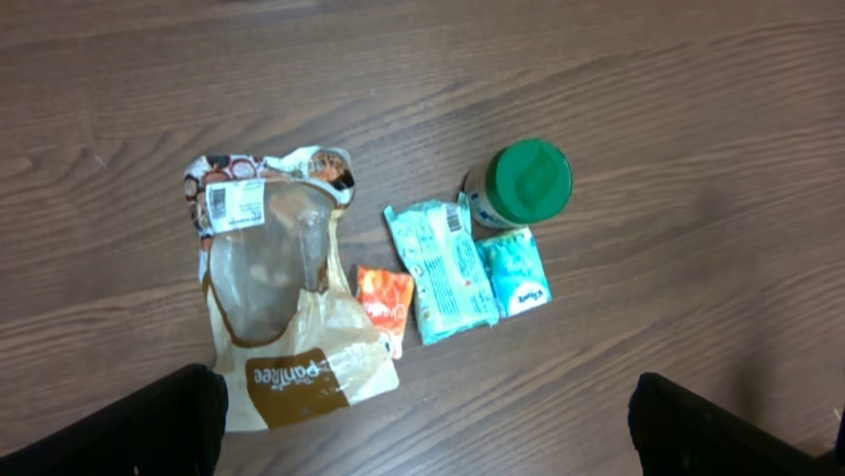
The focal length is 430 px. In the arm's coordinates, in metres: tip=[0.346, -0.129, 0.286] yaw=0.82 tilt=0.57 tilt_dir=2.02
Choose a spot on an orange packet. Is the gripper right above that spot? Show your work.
Orange packet: pixel (386, 288)
Going straight down, the gripper lands at: (350, 302)
Error right in the picture: about 0.031 m
Error up in the picture: about 0.011 m
Picture right, in the arm's axes = (cos(yaw), sin(yaw)) = (cos(0.82), sin(0.82)) = (0.682, 0.731)
Picture up, in the arm's axes = (-sin(yaw), cos(yaw)) = (-0.731, 0.682)
Move = error right * picture right + error up * picture up = 0.031 * (0.682, 0.731) + 0.011 * (-0.731, 0.682) = (0.013, 0.030) m
Goal = tip + move = (0.346, -0.129) + (0.013, 0.030) = (0.359, -0.099) m
Length of the move = sqrt(0.013^2 + 0.030^2) = 0.033 m
Lined up (within 0.02 m)? 0.033 >= 0.02, so no
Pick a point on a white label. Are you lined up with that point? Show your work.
White label: pixel (233, 197)
Going straight down, the gripper lands at: (350, 302)
Error right in the picture: about -0.092 m
Error up in the picture: about 0.082 m
Picture right, in the arm's axes = (cos(yaw), sin(yaw)) = (cos(0.82), sin(0.82)) = (0.682, 0.731)
Picture up, in the arm's axes = (-sin(yaw), cos(yaw)) = (-0.731, 0.682)
Move = error right * picture right + error up * picture up = -0.092 * (0.682, 0.731) + 0.082 * (-0.731, 0.682) = (-0.123, -0.011) m
Goal = tip + move = (0.346, -0.129) + (-0.123, -0.011) = (0.223, -0.140) m
Length of the move = sqrt((-0.123)^2 + (-0.011)^2) = 0.123 m
Lined up (within 0.02 m)? 0.123 >= 0.02, so no
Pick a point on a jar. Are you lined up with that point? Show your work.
Jar: pixel (518, 185)
Going straight down, the gripper lands at: (350, 302)
Error right in the picture: about 0.123 m
Error up in the picture: about 0.093 m
Picture right, in the arm's axes = (cos(yaw), sin(yaw)) = (cos(0.82), sin(0.82)) = (0.682, 0.731)
Picture up, in the arm's axes = (-sin(yaw), cos(yaw)) = (-0.731, 0.682)
Move = error right * picture right + error up * picture up = 0.123 * (0.682, 0.731) + 0.093 * (-0.731, 0.682) = (0.016, 0.153) m
Goal = tip + move = (0.346, -0.129) + (0.016, 0.153) = (0.362, 0.024) m
Length of the move = sqrt(0.016^2 + 0.153^2) = 0.154 m
Lined up (within 0.02 m)? 0.154 >= 0.02, so no
